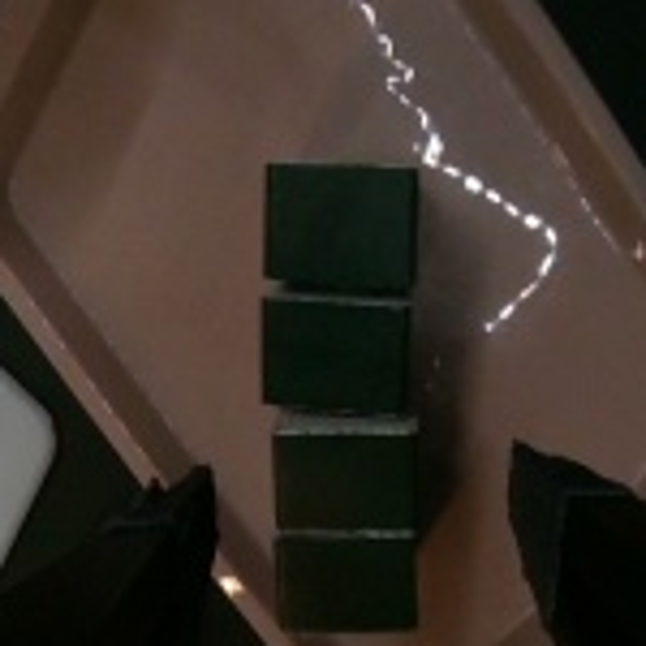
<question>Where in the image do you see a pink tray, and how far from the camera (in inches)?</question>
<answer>(165, 122), 7.8 inches</answer>
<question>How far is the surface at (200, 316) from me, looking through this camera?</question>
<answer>8.0 inches</answer>
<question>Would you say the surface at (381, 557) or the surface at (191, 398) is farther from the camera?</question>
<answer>the surface at (191, 398)</answer>
